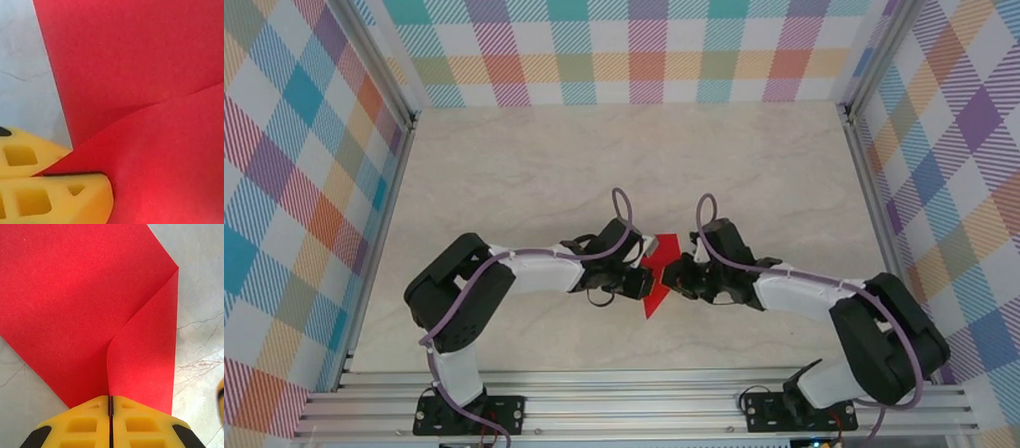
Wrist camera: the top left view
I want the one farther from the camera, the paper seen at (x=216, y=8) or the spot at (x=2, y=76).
The spot at (x=2, y=76)
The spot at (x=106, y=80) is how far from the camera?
Roughly 13 centimetres
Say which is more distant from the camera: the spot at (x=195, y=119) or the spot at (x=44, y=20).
The spot at (x=44, y=20)
